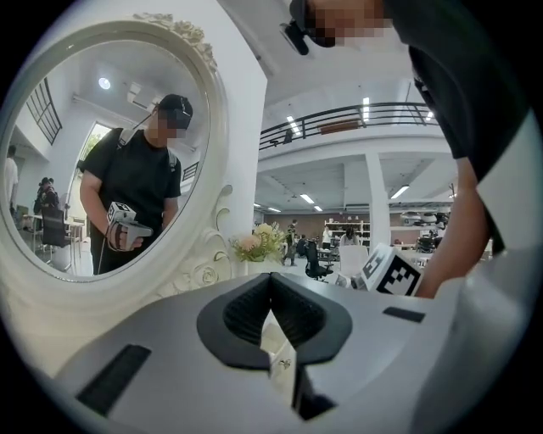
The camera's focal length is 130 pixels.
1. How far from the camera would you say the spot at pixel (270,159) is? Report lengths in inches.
Approximately 114.0 inches.
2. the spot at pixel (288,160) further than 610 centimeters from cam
No.
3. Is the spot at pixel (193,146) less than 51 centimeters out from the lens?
Yes.
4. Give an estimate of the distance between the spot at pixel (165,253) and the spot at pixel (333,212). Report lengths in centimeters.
I'd say 527.1 centimeters.
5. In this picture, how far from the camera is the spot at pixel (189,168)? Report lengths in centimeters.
About 24.9 centimeters from the camera.
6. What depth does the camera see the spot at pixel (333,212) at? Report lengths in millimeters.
4741 millimeters or so.
